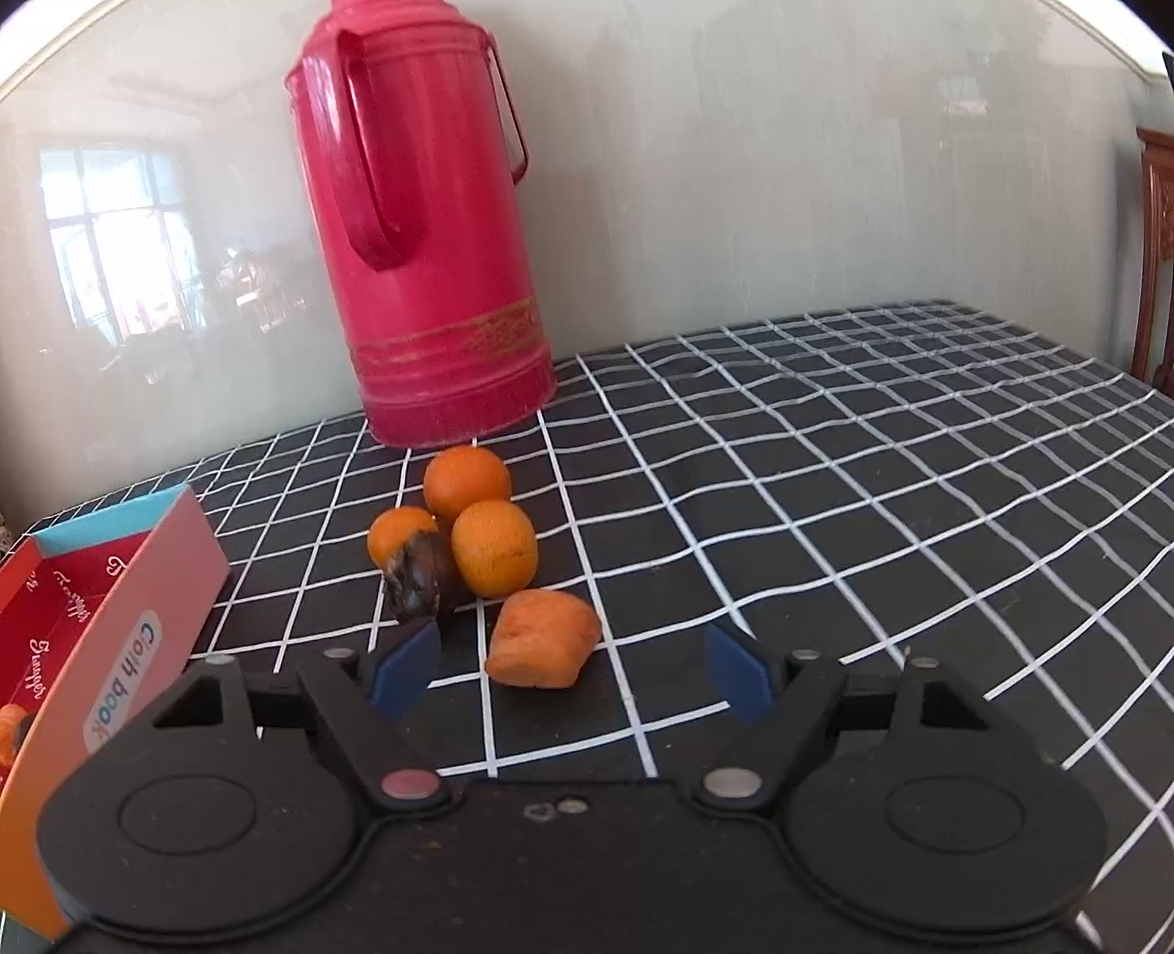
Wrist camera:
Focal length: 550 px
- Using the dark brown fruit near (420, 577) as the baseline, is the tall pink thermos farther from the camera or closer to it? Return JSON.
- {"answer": "farther"}
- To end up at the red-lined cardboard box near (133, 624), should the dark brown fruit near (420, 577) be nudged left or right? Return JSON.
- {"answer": "left"}
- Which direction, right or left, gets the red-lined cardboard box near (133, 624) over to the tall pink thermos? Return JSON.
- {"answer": "right"}
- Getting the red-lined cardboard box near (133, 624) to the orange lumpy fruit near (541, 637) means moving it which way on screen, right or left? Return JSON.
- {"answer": "right"}
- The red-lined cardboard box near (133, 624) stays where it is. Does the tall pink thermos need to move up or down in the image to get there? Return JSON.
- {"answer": "down"}
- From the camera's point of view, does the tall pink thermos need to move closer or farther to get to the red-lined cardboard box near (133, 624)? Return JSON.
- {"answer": "closer"}
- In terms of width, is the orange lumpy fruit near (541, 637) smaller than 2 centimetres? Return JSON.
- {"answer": false}
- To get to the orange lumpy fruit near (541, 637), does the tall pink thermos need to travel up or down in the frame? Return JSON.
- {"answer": "down"}
